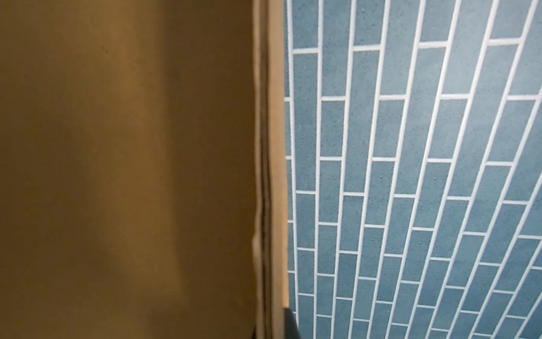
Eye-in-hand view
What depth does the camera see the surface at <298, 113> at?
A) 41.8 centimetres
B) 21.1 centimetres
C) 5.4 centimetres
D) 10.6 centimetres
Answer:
A
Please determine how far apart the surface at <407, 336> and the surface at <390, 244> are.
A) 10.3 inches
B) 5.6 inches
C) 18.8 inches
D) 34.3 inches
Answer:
A
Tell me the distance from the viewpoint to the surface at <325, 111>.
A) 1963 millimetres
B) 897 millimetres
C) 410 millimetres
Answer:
C
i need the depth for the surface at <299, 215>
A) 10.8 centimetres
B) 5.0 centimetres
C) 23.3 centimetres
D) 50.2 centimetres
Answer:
D
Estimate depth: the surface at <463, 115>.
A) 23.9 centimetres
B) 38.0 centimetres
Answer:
B
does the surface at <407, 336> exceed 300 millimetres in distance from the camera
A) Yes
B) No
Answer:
A
